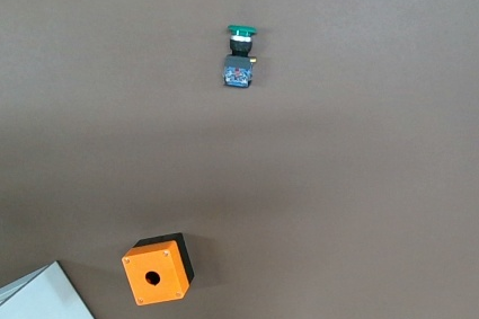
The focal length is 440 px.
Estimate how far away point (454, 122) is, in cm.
60.3
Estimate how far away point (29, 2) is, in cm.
59.2
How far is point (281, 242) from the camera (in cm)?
66.2
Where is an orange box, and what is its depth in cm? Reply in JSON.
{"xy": [159, 271], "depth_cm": 61.3}
